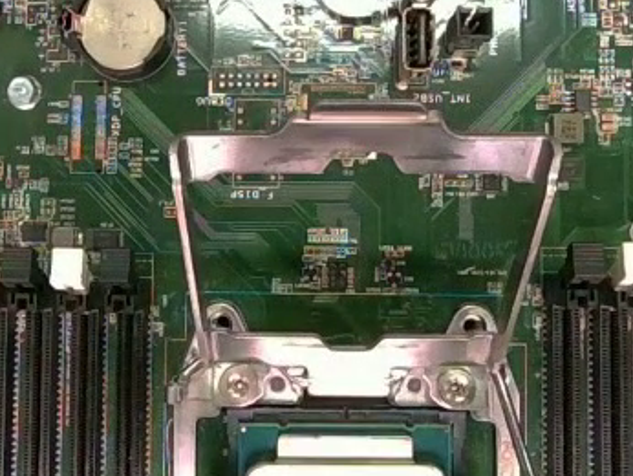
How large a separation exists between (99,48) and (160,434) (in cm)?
8.7

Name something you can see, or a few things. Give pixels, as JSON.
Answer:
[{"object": "cpu cover", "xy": [366, 123]}]

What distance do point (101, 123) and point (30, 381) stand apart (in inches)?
2.36

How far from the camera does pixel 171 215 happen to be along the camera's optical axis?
16.3 cm

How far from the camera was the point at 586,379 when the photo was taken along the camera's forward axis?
0.521 feet

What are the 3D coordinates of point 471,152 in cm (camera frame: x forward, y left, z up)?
(16.1, -3.4, 1.9)

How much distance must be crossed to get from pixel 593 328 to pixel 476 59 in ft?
0.212

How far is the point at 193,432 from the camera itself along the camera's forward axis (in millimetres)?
160

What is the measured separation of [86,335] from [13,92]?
59 millimetres

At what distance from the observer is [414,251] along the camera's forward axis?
0.163m

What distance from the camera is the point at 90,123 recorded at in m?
0.164

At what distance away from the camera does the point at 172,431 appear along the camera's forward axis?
0.161 metres

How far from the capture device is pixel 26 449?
160 millimetres

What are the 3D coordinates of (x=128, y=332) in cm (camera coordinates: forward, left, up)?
(16.0, 4.2, -2.1)

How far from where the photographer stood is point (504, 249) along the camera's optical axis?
0.535ft
